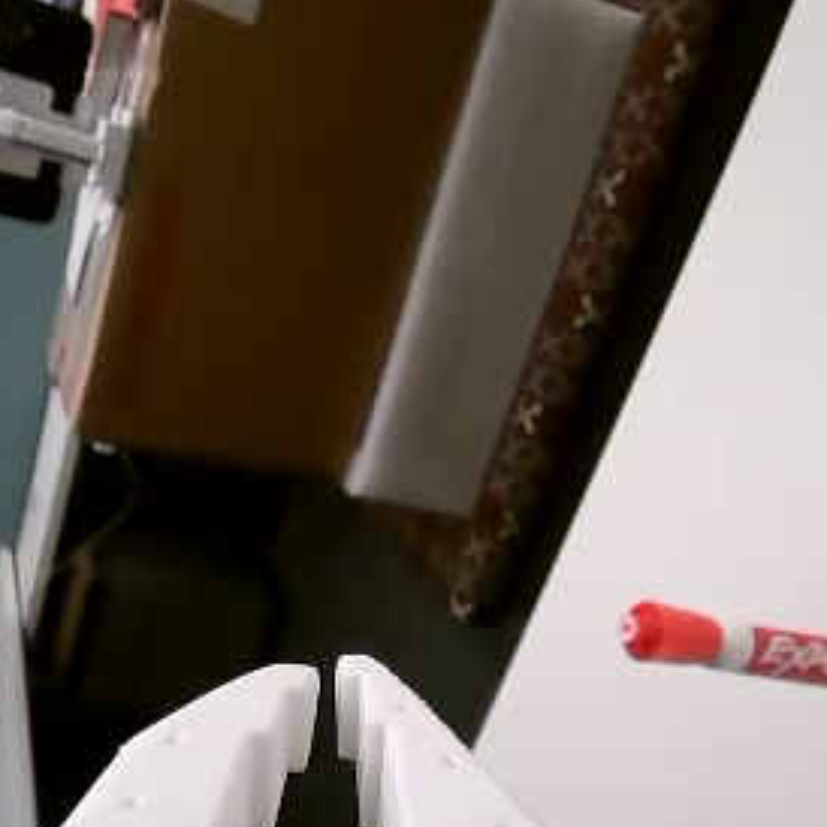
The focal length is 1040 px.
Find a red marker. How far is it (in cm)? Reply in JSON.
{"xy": [662, 635], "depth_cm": 28.0}
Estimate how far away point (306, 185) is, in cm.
73.7
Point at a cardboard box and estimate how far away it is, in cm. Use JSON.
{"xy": [233, 312], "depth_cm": 76.0}
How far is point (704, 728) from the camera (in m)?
0.41
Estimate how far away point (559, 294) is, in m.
0.80
